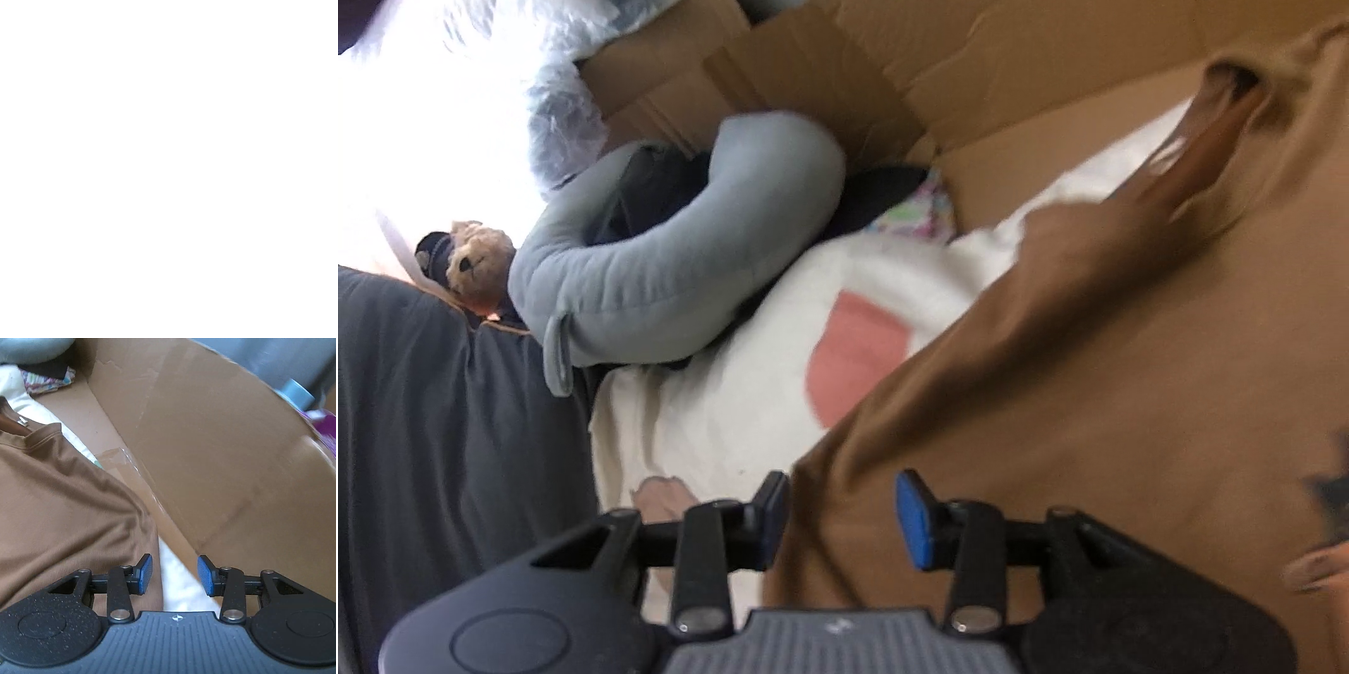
Operator: What's the z-distance of the soft brown T-shirt at [51, 503] from the camera?
A. 466 mm
B. 216 mm
C. 101 mm
Robot: B
Operator: Depth of point [123, 489] from the viewer?
A. 477 mm
B. 262 mm
C. 144 mm
Robot: B
Operator: Check whether the distance from the camera to point [197, 595] is below 500 mm.
A. Yes
B. No
Robot: A
